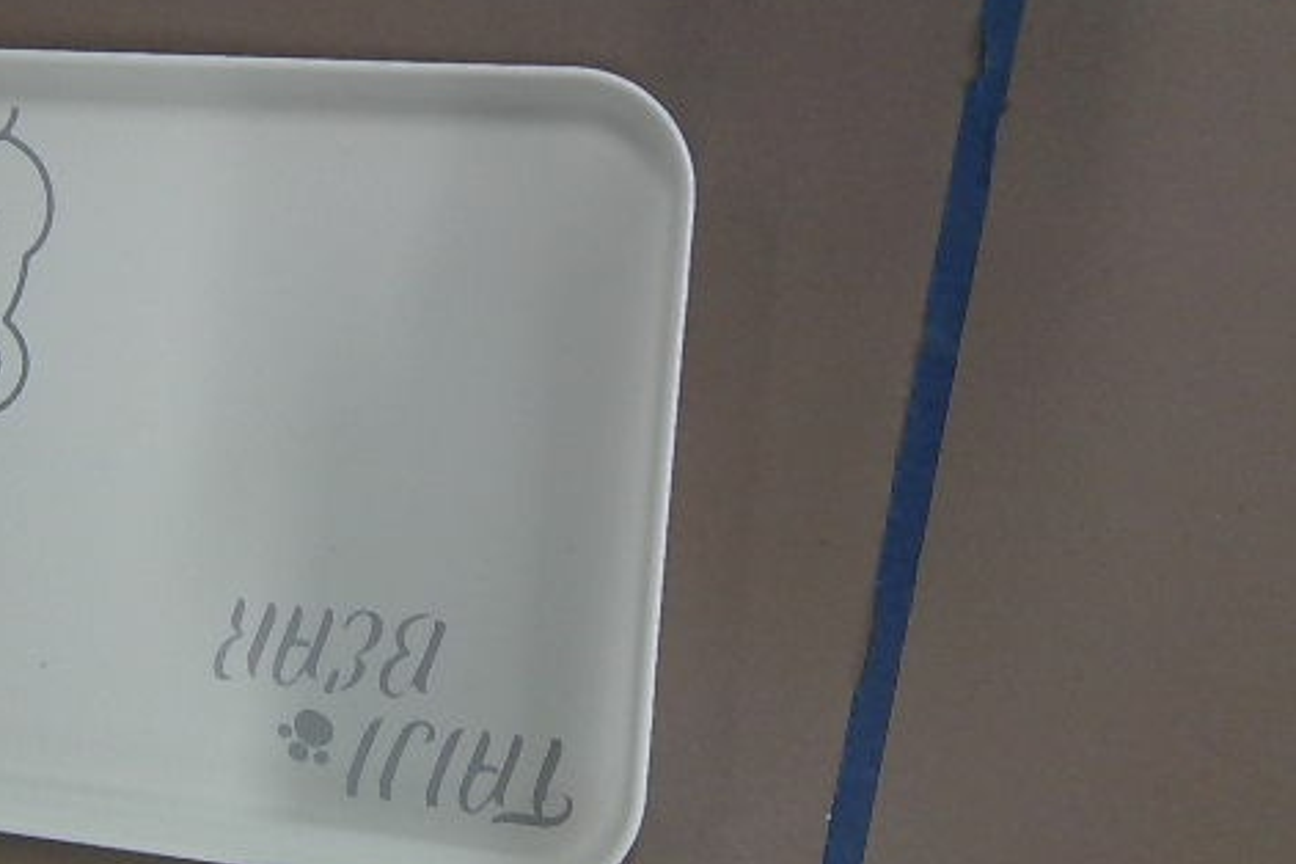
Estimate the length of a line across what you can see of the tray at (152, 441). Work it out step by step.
Physical size ≈ 22.5 cm
Edge pixels: (130, 849), (174, 58)
Size in the image = √((174 − 130)² + (849 − 58)²) = 792 px
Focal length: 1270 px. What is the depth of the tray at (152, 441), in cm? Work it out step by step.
Depth = focal length × physical size / size in the image = 1270 × 22.5 / 792 = 36.1 cm
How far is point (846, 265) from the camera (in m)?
0.332
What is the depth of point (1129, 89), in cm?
32.0
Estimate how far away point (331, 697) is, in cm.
35.8
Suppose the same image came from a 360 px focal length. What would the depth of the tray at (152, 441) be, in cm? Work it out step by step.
Depth = focal length × physical size / size in the image = 360 × 22.5 / 792 = 10.2 cm
